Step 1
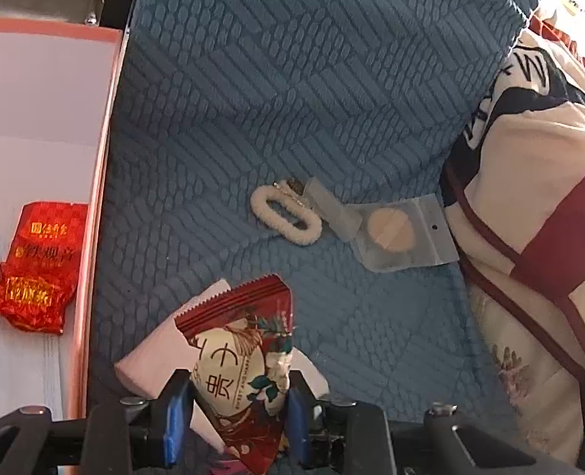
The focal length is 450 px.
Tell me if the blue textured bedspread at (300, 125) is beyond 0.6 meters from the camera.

no

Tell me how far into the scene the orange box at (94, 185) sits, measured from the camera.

The camera is 0.204 meters from the orange box at (94, 185).

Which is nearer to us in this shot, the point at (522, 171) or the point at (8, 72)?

The point at (8, 72) is the nearer one.

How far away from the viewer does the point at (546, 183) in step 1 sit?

About 0.385 meters from the camera.

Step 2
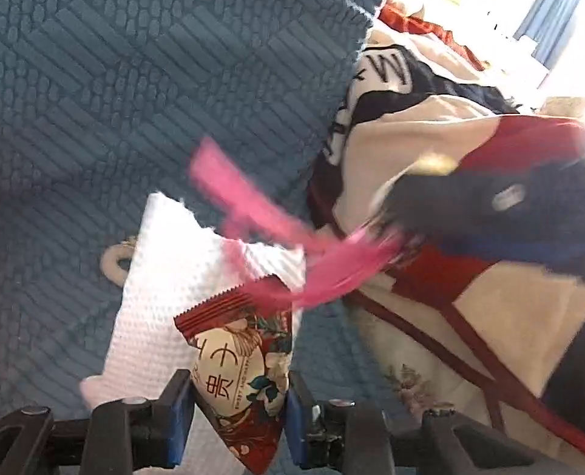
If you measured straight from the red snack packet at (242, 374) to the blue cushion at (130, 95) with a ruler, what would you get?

Estimated: 0.286 meters.

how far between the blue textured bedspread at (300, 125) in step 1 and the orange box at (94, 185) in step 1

Straight line: 0.251 meters.

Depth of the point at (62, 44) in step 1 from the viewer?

That's 0.299 meters.

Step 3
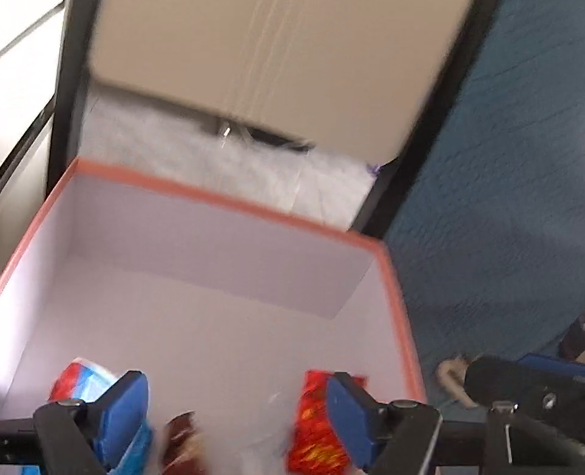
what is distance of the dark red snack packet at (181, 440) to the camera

About 0.315 meters.

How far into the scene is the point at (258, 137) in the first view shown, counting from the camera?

Roughly 0.417 meters.

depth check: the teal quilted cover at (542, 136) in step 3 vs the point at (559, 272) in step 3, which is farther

I'd go with the point at (559, 272) in step 3.

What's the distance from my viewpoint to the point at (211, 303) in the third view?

Looks like 0.475 meters.

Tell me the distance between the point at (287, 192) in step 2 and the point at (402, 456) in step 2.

Around 0.396 meters.

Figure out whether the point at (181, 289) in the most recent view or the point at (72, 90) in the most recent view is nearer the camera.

That would be the point at (72, 90) in the most recent view.

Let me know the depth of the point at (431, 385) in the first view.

0.367 meters from the camera.

